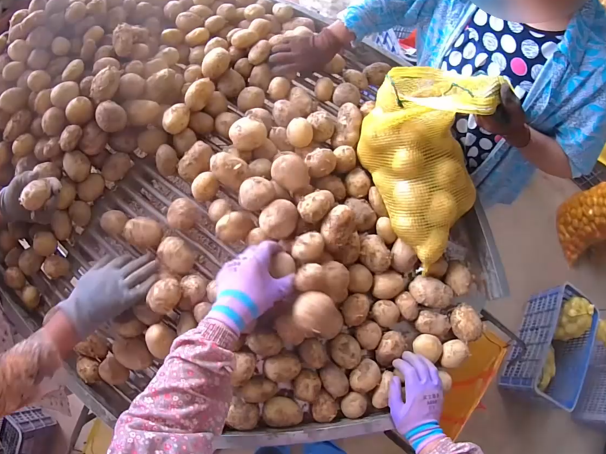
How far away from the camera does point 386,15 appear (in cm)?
61.3

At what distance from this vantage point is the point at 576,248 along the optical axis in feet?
4.697

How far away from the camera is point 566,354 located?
1.190 metres

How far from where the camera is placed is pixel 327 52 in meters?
0.646

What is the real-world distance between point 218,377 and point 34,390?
0.291 metres

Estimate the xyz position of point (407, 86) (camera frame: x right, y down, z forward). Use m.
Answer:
(0.194, -0.256, 0.558)

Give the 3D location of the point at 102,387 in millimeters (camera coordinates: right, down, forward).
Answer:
(-356, 286, 472)

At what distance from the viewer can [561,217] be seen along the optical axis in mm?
1457

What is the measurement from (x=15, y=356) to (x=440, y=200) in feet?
2.339

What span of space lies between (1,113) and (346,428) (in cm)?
93.3

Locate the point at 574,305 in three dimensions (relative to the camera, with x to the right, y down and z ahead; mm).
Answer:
(1290, 345, 1169)

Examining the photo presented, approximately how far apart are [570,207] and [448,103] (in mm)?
1567

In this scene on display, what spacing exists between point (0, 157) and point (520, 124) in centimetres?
94.7

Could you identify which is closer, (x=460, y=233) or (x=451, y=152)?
(x=451, y=152)

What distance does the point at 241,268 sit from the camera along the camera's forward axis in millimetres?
455

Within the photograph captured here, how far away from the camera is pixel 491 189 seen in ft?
2.178

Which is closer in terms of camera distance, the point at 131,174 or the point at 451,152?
the point at 451,152

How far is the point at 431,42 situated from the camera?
0.605 meters

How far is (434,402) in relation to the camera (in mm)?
476

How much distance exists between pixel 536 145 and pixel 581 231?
4.711 ft
